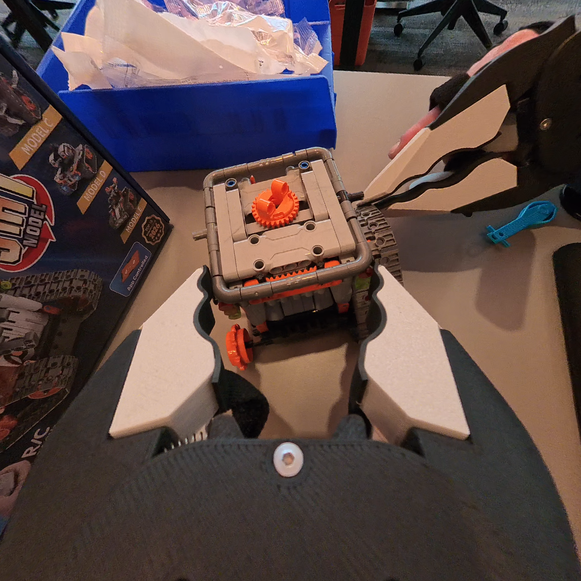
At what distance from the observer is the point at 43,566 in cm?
4.0

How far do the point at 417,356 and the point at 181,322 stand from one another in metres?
0.082

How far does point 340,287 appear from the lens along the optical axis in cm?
14.0

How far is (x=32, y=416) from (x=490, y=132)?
1.256 feet

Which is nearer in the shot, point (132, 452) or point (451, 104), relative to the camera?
point (132, 452)

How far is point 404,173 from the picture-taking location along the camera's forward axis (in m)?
0.170

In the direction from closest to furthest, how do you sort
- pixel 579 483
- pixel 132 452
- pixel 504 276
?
1. pixel 132 452
2. pixel 579 483
3. pixel 504 276

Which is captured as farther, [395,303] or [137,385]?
[395,303]

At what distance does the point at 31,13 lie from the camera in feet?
4.494

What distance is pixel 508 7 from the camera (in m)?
1.629

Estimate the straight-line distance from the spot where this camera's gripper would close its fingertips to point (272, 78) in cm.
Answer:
19.6

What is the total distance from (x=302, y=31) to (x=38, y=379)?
0.443 meters

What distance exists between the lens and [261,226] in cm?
14.0

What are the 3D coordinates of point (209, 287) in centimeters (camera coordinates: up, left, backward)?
(0.2, 4.2, -12.6)

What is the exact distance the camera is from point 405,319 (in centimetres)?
9.1

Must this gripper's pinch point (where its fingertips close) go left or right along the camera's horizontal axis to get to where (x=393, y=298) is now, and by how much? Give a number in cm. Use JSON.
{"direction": "right", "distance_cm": 4.3}

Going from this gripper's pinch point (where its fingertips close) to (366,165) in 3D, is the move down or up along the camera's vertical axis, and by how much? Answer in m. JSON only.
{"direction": "up", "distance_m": 0.139}

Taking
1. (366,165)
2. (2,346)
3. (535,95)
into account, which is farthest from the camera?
(366,165)

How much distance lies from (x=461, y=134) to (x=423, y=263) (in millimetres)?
124

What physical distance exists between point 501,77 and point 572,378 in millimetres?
238

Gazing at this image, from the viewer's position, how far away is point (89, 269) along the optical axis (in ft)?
0.671

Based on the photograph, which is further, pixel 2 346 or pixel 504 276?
pixel 504 276

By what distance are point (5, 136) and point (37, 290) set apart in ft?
0.316

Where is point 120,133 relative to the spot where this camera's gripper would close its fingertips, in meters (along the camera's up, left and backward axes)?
(0.154, 0.183, -0.111)

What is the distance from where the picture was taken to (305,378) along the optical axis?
221 millimetres

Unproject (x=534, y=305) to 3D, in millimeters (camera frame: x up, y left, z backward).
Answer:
(-14, -230, -230)

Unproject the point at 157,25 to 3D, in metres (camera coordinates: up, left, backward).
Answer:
(0.198, 0.100, -0.182)
